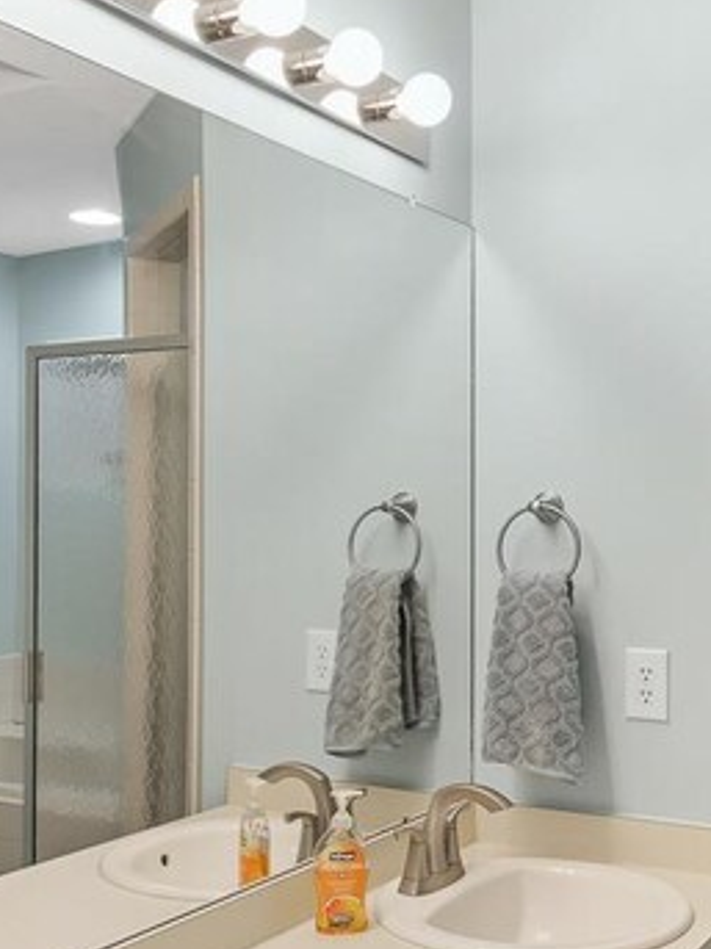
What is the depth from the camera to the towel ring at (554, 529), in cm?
242.6
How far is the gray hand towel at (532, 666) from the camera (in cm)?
231.6
